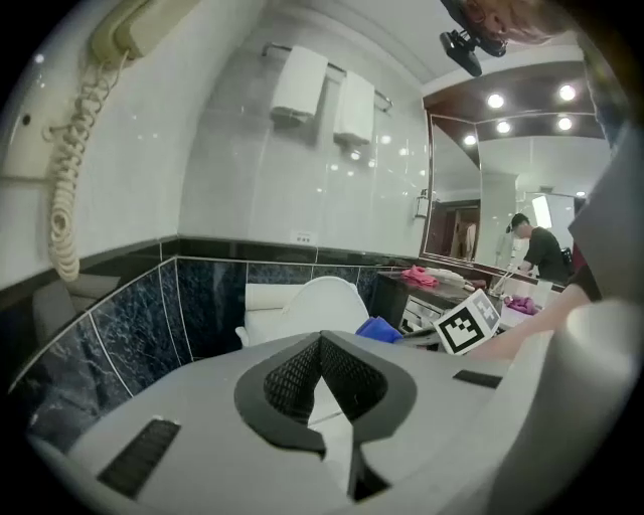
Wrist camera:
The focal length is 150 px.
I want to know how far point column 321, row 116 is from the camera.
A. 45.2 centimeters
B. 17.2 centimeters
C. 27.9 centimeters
A. 45.2 centimeters
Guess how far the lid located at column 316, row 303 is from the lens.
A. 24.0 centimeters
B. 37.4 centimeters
B. 37.4 centimeters
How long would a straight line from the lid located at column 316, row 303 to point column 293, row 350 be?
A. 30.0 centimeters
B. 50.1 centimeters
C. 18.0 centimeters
A. 30.0 centimeters
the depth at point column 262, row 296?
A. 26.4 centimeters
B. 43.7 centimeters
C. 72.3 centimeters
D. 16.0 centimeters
B. 43.7 centimeters
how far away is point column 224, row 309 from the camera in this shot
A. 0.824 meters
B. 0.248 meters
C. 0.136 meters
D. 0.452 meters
D. 0.452 meters
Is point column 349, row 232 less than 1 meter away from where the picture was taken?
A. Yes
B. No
A. Yes
